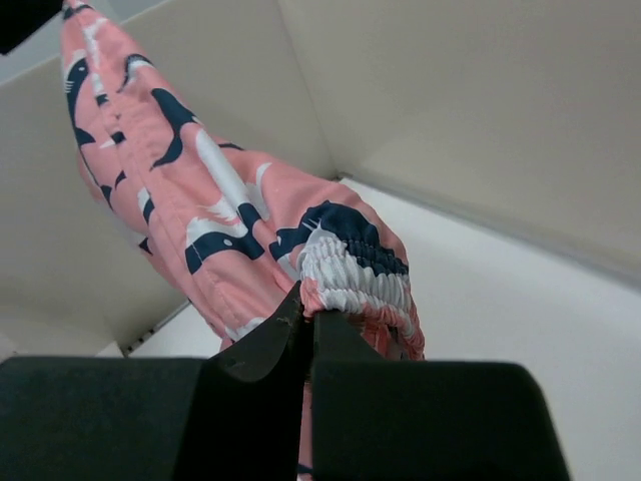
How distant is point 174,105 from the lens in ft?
0.81

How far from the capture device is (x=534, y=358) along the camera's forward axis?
0.60m

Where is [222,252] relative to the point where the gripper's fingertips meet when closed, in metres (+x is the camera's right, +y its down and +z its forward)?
(-0.044, -0.012, 0.034)

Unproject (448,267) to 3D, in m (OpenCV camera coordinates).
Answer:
(0.232, 0.057, 0.767)

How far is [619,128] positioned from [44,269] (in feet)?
3.26

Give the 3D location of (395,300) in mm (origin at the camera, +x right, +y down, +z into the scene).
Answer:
(21, 20, 128)

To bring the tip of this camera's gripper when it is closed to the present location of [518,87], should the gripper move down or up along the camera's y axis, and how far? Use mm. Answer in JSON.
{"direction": "up", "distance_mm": 241}

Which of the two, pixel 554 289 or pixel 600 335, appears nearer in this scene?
pixel 600 335

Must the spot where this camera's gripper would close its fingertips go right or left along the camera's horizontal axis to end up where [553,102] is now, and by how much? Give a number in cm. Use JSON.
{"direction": "right", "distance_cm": 32.6}

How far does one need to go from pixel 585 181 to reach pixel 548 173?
0.06 m

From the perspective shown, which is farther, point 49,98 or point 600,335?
point 49,98

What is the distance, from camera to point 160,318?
3.171ft

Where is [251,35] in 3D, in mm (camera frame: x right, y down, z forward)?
(-170, -444, 857)

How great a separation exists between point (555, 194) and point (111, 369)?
0.75 m

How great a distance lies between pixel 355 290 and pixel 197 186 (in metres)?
0.13

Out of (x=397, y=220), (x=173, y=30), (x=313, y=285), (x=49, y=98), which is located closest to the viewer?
(x=313, y=285)

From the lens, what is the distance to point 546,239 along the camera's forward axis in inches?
29.06

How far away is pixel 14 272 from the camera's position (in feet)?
2.39

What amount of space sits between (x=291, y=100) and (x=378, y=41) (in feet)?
1.07

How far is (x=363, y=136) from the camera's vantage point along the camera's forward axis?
0.96m

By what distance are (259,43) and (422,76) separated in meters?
0.40

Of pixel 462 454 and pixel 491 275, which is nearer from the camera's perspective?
pixel 462 454

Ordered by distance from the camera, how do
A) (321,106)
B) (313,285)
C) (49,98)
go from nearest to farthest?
(313,285)
(49,98)
(321,106)

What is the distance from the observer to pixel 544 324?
2.064 ft

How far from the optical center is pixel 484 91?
62.5cm

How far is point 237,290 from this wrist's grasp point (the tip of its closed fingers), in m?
0.04

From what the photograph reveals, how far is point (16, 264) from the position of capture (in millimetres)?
726
